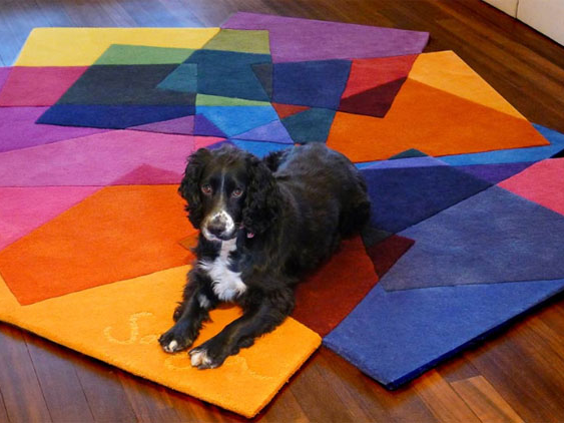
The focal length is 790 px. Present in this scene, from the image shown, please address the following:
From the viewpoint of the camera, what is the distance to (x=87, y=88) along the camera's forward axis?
4499mm

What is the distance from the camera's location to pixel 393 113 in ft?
13.8

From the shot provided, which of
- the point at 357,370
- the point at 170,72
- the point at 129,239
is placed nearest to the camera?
the point at 357,370

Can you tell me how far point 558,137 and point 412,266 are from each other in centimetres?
144

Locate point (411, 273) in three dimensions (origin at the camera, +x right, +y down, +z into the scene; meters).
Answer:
(0.49, 0.23, 2.98)

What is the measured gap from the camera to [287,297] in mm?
2736

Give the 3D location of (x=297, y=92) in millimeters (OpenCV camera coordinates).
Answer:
(85, -670, 4430)

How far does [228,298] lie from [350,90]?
2032mm

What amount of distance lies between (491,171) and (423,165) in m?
0.32

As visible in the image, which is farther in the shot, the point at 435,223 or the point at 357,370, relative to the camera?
the point at 435,223

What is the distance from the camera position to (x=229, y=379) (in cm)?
249

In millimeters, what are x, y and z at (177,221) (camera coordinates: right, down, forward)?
(-437, 40, 3295)

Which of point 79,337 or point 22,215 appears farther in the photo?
point 22,215

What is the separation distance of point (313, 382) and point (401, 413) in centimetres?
30

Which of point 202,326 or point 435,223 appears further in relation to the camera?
point 435,223

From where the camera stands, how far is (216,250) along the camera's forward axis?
8.89ft

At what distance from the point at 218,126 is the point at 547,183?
1.64 meters

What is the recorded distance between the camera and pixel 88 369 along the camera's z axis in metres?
2.59

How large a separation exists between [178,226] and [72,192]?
0.59 metres

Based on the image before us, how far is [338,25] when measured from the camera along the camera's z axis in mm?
5414

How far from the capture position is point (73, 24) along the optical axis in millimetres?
5464

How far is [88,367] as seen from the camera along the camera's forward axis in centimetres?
260

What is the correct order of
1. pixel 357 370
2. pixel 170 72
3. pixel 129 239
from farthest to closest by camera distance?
pixel 170 72
pixel 129 239
pixel 357 370
